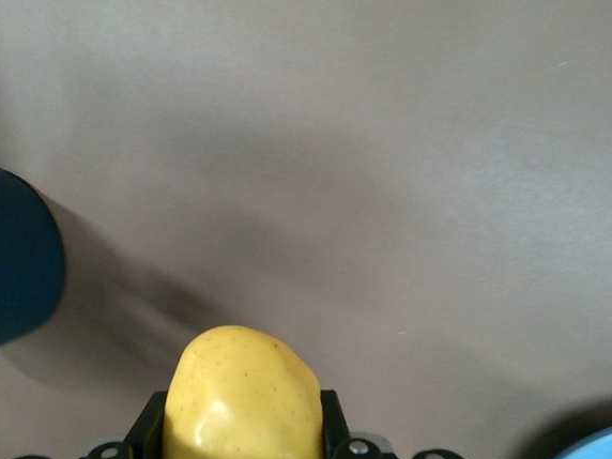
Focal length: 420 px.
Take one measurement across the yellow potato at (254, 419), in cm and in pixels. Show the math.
Real size ≈ 5.0 cm
Edge pixels: (165, 419), (321, 419)
Size in pixels = 321 - 165 = 156 px
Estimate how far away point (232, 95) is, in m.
0.284
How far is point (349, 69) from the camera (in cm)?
26.0
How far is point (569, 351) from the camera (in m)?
0.257
